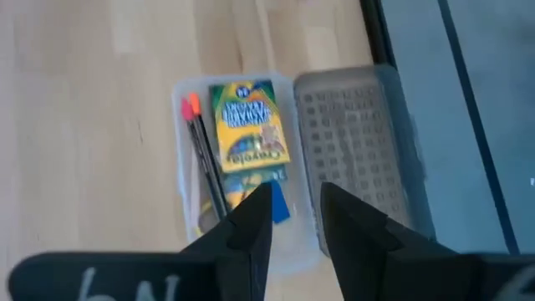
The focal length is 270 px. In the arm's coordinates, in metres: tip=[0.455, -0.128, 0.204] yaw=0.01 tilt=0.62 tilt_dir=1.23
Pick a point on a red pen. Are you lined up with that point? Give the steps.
Red pen: pixel (203, 155)
Where the gripper would land if lowered vertically: (233, 204)
Gap right in the picture: about -0.036 m
Gap up in the picture: about 0.051 m
Picture right, in the arm's axes = (cos(yaw), sin(yaw)) = (cos(0.01), sin(0.01)) = (1.000, 0.010)
Picture up, in the arm's axes = (-sin(yaw), cos(yaw)) = (-0.010, 1.000)
Move = gap right * picture right + gap up * picture up = -0.036 * (1.000, 0.010) + 0.051 * (-0.010, 1.000) = (-0.037, 0.051) m
Target = tip + move = (0.455, -0.128) + (-0.037, 0.051) = (0.418, -0.077) m
Distance to move = sqrt((-0.037)^2 + 0.051^2) = 0.063 m
Lined up (within 0.02 m)? 0.063 >= 0.02, so no
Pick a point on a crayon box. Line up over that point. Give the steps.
Crayon box: pixel (247, 126)
Where the gripper would land if lowered vertically: (233, 204)
Gap right in the picture: about 0.007 m
Gap up in the picture: about 0.080 m
Picture right, in the arm's axes = (cos(yaw), sin(yaw)) = (cos(0.01), sin(0.01)) = (1.000, 0.010)
Picture up, in the arm's axes = (-sin(yaw), cos(yaw)) = (-0.010, 1.000)
Move = gap right * picture right + gap up * picture up = 0.007 * (1.000, 0.010) + 0.080 * (-0.010, 1.000) = (0.006, 0.080) m
Target = tip + move = (0.455, -0.128) + (0.006, 0.080) = (0.461, -0.048) m
Distance to move = sqrt(0.006^2 + 0.080^2) = 0.080 m
Lined up before the move (within 0.02 m)? 0.080 >= 0.02, so no
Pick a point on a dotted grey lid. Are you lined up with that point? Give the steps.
Dotted grey lid: pixel (359, 143)
Where the gripper would land if lowered vertically: (233, 204)
Gap right in the picture: about 0.159 m
Gap up in the picture: about 0.077 m
Picture right, in the arm's axes = (cos(yaw), sin(yaw)) = (cos(0.01), sin(0.01)) = (1.000, 0.010)
Picture up, in the arm's axes = (-sin(yaw), cos(yaw)) = (-0.010, 1.000)
Move = gap right * picture right + gap up * picture up = 0.159 * (1.000, 0.010) + 0.077 * (-0.010, 1.000) = (0.158, 0.079) m
Target = tip + move = (0.455, -0.128) + (0.158, 0.079) = (0.613, -0.049) m
Distance to move = sqrt(0.158^2 + 0.079^2) = 0.177 m
Lined up (within 0.02 m)? 0.177 >= 0.02, so no
